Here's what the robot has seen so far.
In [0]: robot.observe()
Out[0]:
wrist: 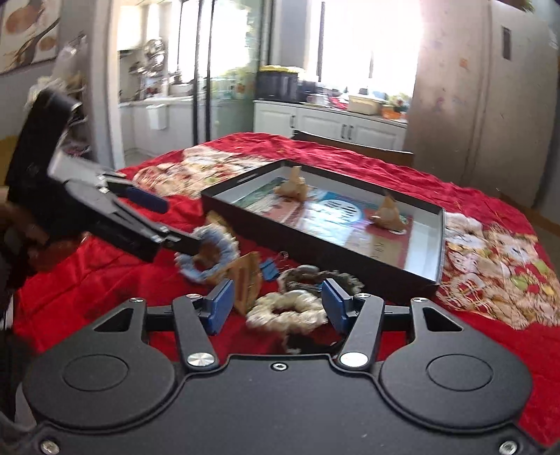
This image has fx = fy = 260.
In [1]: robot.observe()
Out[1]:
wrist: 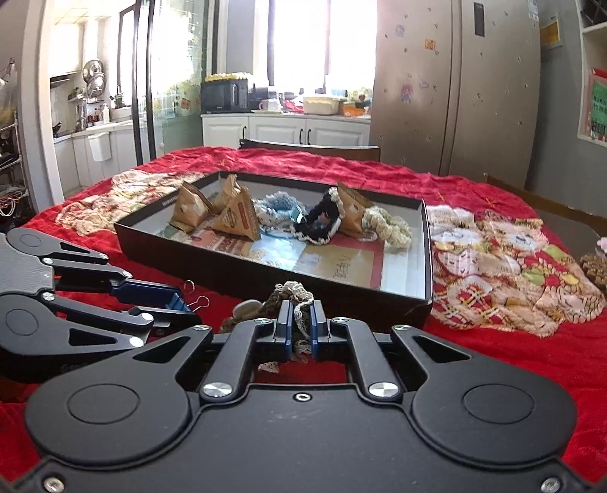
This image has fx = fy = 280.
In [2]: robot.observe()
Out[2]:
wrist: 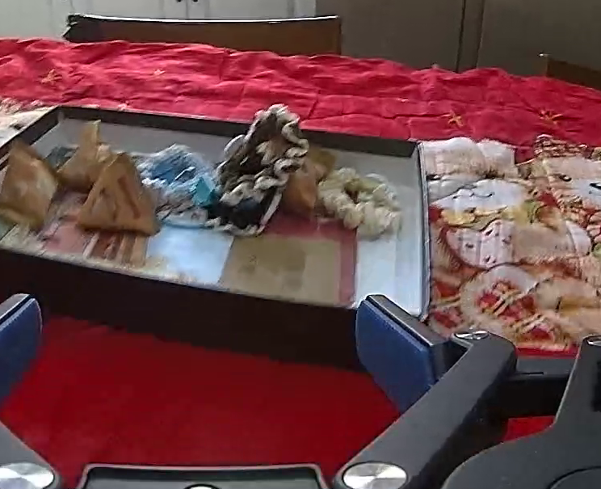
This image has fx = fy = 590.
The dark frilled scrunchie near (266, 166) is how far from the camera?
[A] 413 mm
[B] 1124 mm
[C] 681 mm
[A]
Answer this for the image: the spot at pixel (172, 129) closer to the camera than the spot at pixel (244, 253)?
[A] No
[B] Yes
[A]
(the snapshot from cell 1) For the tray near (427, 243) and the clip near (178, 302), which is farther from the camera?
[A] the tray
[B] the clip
[A]
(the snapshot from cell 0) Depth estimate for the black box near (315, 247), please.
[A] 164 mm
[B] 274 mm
[B]
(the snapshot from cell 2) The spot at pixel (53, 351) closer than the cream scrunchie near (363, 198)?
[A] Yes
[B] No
[A]
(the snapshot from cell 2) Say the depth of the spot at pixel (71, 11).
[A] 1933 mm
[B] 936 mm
[A]
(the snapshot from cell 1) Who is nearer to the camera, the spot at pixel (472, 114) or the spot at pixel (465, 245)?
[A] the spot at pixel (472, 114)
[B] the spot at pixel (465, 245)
[B]
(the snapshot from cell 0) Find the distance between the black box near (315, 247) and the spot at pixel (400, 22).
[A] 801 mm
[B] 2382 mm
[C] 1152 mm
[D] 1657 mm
[B]
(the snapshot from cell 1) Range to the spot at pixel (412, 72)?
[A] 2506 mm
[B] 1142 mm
[B]
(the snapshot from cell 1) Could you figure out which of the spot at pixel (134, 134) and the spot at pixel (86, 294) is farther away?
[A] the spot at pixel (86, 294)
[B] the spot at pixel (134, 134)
[B]
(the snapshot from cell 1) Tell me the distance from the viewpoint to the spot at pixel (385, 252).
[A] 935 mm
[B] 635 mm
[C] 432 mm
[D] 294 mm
[D]
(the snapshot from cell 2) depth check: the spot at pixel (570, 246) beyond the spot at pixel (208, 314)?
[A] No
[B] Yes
[B]
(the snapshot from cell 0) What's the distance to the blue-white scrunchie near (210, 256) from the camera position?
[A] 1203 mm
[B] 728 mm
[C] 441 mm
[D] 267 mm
[D]
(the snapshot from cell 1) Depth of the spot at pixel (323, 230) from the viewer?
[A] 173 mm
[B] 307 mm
[B]
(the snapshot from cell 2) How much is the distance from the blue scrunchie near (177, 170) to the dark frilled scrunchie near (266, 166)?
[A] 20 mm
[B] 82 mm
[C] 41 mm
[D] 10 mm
[B]
